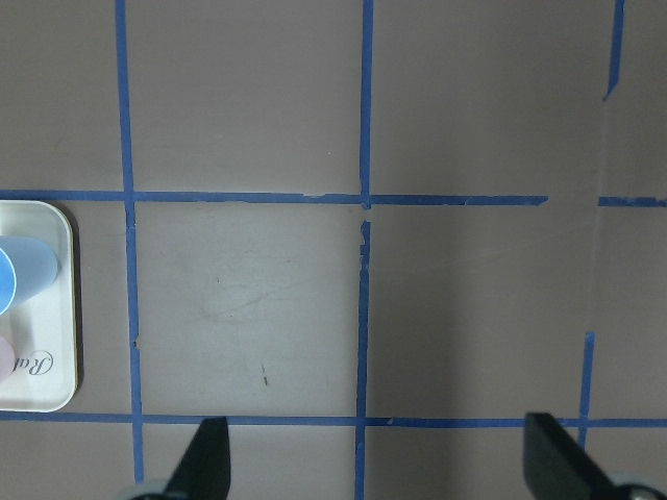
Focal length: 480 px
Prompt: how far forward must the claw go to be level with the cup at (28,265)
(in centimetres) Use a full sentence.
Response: For the fingertips to be even with the cup at (28,265), the arm must advance 27.9 centimetres.

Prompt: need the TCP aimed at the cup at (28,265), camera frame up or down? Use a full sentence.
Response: To point straight at the cup at (28,265), the robot's hand shifts in its camera picture up.

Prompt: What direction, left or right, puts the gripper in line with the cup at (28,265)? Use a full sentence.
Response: To grasp the cup at (28,265), the jaws have to slide left.

